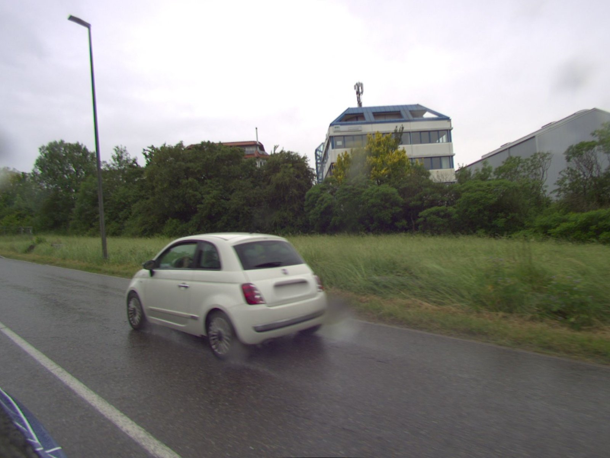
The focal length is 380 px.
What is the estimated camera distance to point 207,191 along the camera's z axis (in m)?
36.9

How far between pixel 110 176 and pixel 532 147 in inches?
2179

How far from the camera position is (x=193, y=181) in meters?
38.1

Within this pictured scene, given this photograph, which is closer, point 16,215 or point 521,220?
point 521,220

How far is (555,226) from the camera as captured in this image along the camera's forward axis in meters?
23.6

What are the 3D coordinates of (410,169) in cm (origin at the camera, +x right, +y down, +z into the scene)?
(941, -513, 3321)

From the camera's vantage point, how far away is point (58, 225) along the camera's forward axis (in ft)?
202

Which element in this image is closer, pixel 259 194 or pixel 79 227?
pixel 259 194

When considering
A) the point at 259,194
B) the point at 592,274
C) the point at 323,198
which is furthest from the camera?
the point at 259,194

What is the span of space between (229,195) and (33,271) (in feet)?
72.0

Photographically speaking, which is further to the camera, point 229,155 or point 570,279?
point 229,155

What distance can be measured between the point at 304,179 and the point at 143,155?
21.1 meters

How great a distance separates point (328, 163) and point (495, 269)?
45503 millimetres

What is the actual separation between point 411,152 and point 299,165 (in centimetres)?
1615

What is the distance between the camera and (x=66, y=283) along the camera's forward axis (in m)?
12.8

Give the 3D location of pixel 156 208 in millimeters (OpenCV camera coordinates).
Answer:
(-16509, -2182, 43339)

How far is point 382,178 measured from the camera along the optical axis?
3319cm

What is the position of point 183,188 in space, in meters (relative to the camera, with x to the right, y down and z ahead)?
(-11.67, -3.83, 37.40)

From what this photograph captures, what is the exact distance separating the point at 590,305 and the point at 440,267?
8.44ft

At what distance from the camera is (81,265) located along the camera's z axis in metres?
18.2

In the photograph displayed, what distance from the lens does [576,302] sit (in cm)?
490

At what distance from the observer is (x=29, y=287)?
1214cm

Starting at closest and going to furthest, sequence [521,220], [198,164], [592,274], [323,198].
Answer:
1. [592,274]
2. [521,220]
3. [323,198]
4. [198,164]
